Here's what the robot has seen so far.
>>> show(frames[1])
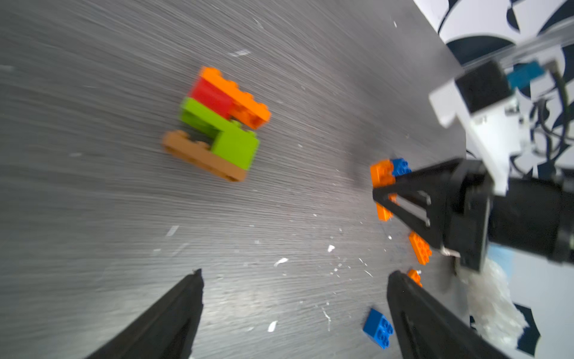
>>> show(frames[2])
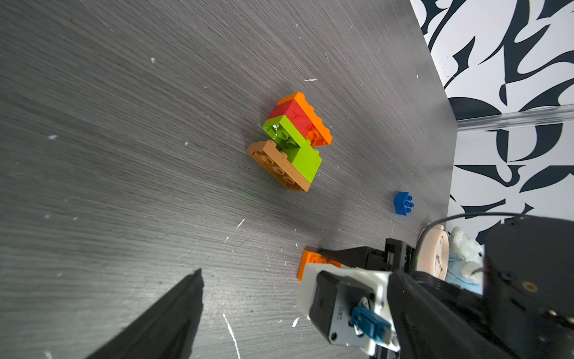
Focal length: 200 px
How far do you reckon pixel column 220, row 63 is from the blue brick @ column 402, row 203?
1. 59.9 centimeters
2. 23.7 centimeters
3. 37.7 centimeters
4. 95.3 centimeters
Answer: 3.
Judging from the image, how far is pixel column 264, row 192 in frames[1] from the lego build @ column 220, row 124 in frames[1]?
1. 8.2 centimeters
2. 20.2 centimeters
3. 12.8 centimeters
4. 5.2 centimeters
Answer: 1.
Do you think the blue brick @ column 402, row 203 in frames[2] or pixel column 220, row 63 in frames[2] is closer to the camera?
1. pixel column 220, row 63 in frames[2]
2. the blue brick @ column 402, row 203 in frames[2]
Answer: 1.
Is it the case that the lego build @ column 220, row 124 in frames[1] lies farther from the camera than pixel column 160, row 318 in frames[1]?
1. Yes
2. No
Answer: 1.
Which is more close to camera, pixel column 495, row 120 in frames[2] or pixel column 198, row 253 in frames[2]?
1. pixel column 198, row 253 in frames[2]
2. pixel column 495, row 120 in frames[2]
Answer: 1.
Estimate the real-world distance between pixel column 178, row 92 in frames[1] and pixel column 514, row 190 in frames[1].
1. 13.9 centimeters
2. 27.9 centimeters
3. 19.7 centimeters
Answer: 2.
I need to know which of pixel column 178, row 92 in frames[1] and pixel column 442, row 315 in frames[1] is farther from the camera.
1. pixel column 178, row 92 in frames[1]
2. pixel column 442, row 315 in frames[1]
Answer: 1.
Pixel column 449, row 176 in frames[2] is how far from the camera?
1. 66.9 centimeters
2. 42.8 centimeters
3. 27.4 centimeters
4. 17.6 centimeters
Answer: 1.
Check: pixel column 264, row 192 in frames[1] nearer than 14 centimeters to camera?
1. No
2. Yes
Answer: 1.
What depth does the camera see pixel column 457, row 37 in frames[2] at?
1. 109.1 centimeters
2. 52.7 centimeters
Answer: 2.
